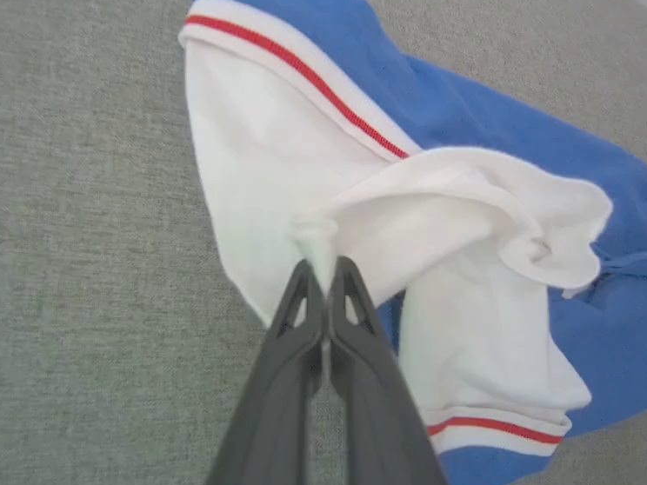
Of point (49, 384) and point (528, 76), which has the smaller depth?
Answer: point (49, 384)
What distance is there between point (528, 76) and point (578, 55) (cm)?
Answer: around 7.6 centimetres
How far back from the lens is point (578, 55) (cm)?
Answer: around 28.6 centimetres
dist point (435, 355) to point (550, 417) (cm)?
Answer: around 5.2 centimetres
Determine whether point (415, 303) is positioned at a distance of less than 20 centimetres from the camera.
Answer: yep
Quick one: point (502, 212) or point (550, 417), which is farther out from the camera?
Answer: point (550, 417)
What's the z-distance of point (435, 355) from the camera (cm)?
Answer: around 14.4 centimetres
